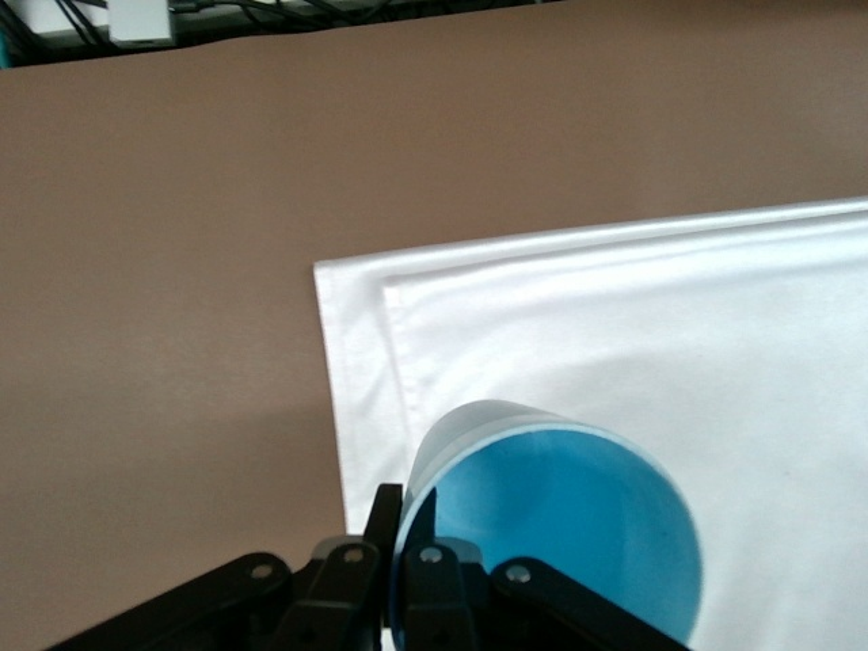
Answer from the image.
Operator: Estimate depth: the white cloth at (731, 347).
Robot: 33.9 cm.
